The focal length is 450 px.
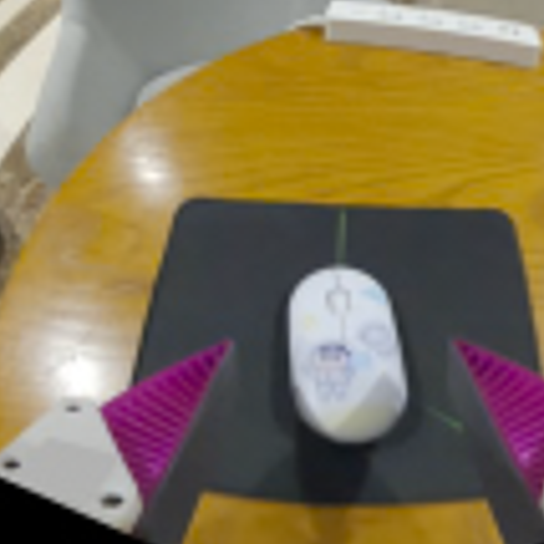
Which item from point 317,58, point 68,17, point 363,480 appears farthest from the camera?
point 68,17

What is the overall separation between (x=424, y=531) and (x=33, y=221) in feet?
4.909

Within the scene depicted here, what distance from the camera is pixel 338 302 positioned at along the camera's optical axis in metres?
0.249

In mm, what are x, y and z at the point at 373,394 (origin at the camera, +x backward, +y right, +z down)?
(-216, 49, 63)

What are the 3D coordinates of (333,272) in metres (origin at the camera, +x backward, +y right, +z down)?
(-0.265, 0.036, 0.000)

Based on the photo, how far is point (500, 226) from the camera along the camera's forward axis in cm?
28.5

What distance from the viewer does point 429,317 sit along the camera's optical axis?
0.852ft

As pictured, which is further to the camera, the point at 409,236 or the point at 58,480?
the point at 409,236

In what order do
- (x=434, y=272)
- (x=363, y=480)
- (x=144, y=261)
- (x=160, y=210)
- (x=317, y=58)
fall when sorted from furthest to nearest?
(x=317, y=58) → (x=160, y=210) → (x=144, y=261) → (x=434, y=272) → (x=363, y=480)

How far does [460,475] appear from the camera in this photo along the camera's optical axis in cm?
21.1

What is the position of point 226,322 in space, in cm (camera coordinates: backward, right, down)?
(-27.4, -2.9, 3.2)

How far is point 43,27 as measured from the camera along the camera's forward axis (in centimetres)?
213.8

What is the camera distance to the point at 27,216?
1.378m

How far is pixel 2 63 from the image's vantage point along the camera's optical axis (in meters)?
1.988

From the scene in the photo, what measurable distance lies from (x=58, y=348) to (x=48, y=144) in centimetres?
43.3

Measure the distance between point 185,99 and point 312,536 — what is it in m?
0.368

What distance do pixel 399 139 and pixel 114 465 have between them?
1.062 ft

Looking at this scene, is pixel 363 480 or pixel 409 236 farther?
pixel 409 236

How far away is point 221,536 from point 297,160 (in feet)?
0.893

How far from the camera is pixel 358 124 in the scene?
35.3 cm

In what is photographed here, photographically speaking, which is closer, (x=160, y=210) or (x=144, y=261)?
(x=144, y=261)

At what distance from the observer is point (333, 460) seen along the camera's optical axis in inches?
8.92

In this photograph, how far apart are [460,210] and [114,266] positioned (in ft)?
0.819
